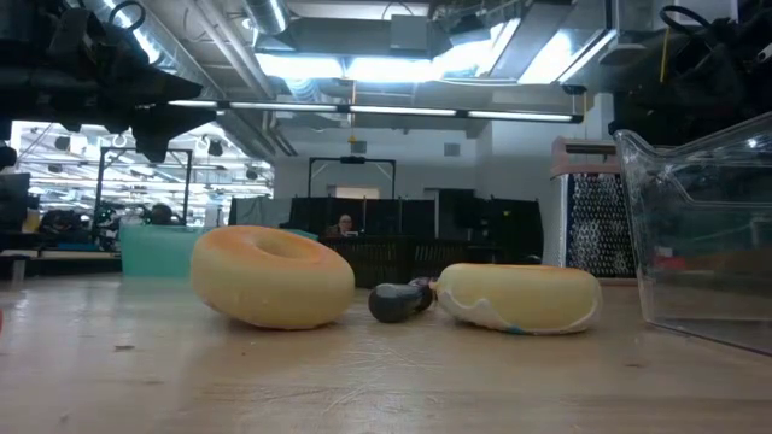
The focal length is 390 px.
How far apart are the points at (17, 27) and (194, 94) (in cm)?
17.8
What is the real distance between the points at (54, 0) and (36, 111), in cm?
12.1
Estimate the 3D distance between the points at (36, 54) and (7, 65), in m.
0.028
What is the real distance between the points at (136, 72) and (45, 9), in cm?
12.4
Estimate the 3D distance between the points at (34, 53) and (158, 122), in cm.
12.7
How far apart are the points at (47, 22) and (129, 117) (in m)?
0.116
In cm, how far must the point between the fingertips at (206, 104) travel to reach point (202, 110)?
2.3
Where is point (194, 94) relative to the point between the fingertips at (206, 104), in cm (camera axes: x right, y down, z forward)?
-0.1, -0.3, -2.5
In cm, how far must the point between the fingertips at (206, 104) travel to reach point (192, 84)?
2.7
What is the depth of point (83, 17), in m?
0.330
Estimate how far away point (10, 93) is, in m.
0.376
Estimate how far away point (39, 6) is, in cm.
39.4
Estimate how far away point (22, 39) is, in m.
0.384
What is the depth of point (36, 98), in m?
0.379
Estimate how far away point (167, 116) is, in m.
0.437
